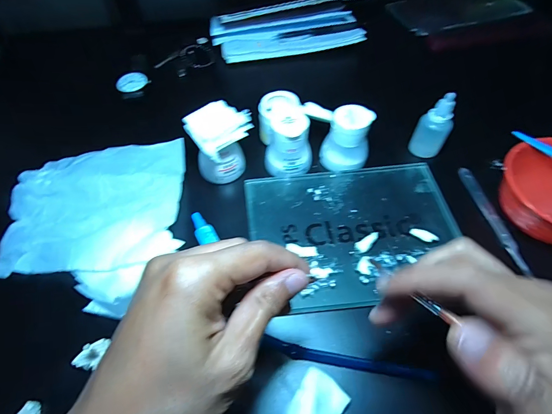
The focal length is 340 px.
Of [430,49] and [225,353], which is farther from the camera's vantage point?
[430,49]

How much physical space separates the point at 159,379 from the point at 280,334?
0.157 metres

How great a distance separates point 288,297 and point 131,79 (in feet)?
1.257

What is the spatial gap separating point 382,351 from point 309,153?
0.210 metres

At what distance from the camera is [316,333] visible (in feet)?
0.953

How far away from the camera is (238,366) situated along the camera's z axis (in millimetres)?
158

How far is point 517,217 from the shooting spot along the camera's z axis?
329 mm

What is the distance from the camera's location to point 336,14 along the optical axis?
525 mm

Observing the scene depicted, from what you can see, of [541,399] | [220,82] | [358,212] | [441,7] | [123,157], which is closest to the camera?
[541,399]

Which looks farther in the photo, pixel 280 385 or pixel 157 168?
pixel 157 168

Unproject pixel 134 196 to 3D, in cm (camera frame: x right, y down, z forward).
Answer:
(-14.9, -1.1, 34.4)

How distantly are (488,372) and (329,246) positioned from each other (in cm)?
18.4

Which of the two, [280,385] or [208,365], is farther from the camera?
[280,385]

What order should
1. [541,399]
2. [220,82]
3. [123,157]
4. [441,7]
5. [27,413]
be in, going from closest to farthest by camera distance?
[541,399]
[27,413]
[123,157]
[220,82]
[441,7]

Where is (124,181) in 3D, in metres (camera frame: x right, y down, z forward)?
(-0.164, -0.027, 0.356)

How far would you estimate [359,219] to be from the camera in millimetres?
342

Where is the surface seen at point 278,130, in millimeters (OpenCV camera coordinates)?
(2, -77, 339)

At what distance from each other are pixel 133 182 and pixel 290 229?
176 mm

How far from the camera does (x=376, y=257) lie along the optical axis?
316 millimetres

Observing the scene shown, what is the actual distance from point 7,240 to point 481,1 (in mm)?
761

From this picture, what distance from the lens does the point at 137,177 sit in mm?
358

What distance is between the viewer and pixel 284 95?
387mm

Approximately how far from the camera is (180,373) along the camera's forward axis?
0.471 ft
